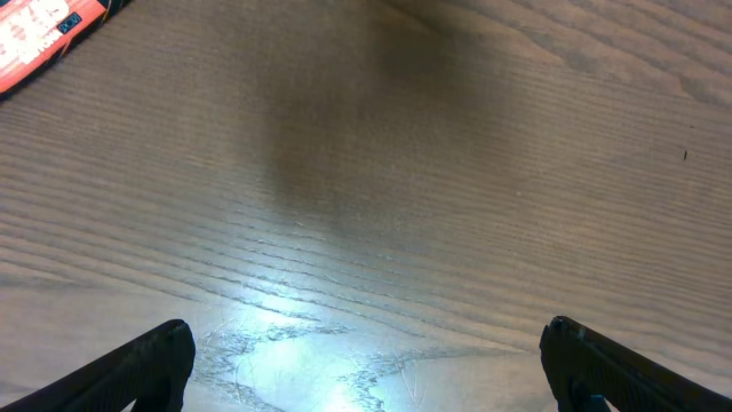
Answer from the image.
Question: In three-dimensional space, how far apart are point (639, 205) and point (662, 155)?
[1] 11 cm
[2] 19 cm
[3] 6 cm
[4] 4 cm
Answer: [4] 4 cm

Question: How much more distant from the viewpoint is point (639, 205) than point (31, 276)?
[1] 2 cm
[2] 1 cm
[3] 9 cm
[4] 4 cm
Answer: [4] 4 cm

Question: Taking depth into account, what's the distance between point (646, 124) and point (31, 276)?
[1] 13 cm
[2] 38 cm
[3] 27 cm
[4] 19 cm
Answer: [2] 38 cm

Question: nearer the camera? point (94, 108) or point (662, 155)
[1] point (94, 108)
[2] point (662, 155)
Answer: [1] point (94, 108)

Question: the camera and point (646, 124) more than 20 cm apart?
[1] Yes
[2] No
Answer: [1] Yes

